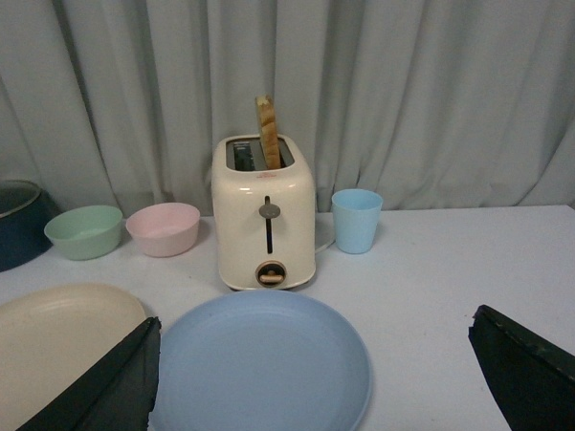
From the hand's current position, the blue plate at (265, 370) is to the left.
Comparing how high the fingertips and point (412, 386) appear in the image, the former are higher.
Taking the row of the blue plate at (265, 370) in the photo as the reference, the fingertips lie above it.
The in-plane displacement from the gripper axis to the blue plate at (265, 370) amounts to 1.3 centimetres to the left and 25.2 centimetres down.
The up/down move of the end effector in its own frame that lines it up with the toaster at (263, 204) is 12.3 centimetres down.
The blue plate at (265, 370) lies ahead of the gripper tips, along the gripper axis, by 19.7 centimetres.
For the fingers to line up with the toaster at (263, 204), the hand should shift 1.6 centimetres to the left.
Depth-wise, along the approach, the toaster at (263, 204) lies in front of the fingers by 32.4 centimetres.
